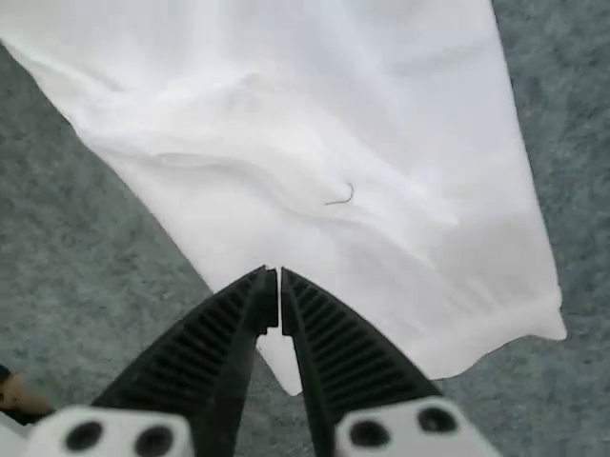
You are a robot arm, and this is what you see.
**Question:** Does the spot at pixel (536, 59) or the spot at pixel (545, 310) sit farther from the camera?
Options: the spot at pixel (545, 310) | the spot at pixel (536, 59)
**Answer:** the spot at pixel (545, 310)

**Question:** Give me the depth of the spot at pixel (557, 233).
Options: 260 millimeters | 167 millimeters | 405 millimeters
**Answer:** 167 millimeters

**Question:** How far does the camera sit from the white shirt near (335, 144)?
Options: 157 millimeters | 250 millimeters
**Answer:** 157 millimeters

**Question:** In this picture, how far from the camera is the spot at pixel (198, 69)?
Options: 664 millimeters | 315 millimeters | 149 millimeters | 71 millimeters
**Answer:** 149 millimeters

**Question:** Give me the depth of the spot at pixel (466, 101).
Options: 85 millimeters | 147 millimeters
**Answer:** 147 millimeters

